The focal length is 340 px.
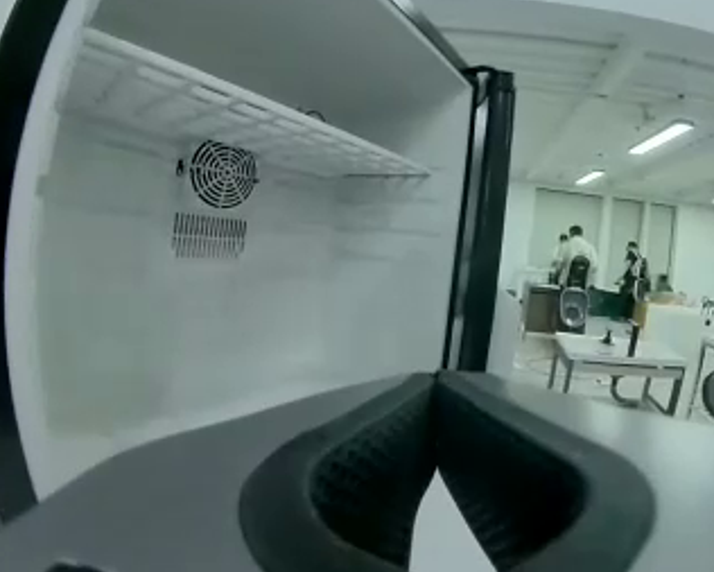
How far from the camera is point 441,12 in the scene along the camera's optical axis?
1.621 m

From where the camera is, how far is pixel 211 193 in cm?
36.7

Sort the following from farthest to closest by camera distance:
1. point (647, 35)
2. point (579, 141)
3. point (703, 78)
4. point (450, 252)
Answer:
point (579, 141)
point (703, 78)
point (647, 35)
point (450, 252)

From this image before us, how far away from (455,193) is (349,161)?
0.131 meters

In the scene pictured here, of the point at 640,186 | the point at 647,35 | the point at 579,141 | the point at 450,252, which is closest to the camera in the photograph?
the point at 450,252

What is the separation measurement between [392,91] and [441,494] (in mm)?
461

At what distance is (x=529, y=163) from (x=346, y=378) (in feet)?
16.159

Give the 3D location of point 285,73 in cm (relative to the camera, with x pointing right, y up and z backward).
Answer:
(-8.8, 22.9, -33.5)

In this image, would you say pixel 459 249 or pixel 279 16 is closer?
pixel 279 16

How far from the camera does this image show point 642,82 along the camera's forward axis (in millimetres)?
1928

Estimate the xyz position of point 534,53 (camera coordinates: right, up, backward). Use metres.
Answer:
(1.376, 1.852, -2.060)

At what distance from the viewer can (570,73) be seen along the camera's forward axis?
216.1cm

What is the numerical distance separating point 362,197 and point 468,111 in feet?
0.609

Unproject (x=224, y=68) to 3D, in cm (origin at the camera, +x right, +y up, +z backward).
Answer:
(-15.3, 22.2, -31.8)

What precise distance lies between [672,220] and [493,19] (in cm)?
486.5

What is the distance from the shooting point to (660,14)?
3.318 ft

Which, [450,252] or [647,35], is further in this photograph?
[647,35]

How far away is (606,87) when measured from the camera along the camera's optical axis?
6.843ft

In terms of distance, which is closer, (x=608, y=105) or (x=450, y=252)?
(x=450, y=252)

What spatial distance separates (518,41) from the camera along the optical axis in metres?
1.980

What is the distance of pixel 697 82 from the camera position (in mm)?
1622

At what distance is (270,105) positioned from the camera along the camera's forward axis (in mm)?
221

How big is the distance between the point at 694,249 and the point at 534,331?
3355 mm
